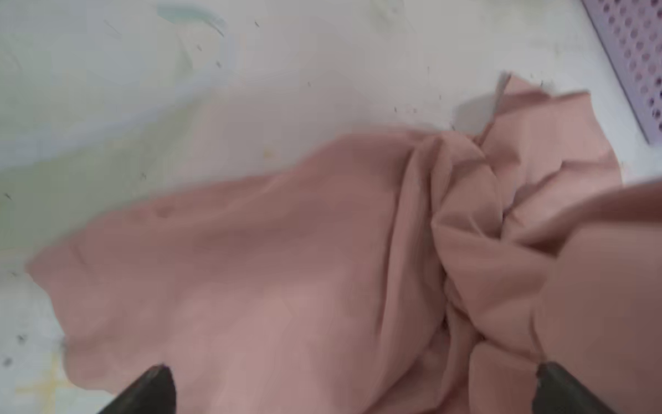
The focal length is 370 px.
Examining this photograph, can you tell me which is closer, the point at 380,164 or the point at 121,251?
the point at 121,251

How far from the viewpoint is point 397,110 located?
32.6 centimetres

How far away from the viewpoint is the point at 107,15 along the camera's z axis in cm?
28.3

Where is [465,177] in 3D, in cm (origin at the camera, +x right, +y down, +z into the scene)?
(10.3, -2.2, 27.9)

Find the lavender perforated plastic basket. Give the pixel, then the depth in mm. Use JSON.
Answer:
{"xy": [645, 29], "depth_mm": 372}

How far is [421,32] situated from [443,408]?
304 mm

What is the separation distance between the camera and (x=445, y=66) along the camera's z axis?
35.3cm

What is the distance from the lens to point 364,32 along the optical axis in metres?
0.34

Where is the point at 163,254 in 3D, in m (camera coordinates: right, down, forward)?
(-0.103, 0.026, 0.245)

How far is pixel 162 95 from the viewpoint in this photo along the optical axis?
278mm

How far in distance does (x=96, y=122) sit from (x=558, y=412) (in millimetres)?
292

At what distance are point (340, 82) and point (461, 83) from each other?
12.6 centimetres

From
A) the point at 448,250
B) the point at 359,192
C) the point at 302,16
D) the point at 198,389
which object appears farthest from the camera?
the point at 302,16

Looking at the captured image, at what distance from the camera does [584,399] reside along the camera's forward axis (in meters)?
0.08

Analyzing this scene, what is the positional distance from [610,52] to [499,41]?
0.16 metres

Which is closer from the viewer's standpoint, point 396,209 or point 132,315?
point 132,315

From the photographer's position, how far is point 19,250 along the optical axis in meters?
0.23

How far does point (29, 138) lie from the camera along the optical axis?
0.824ft
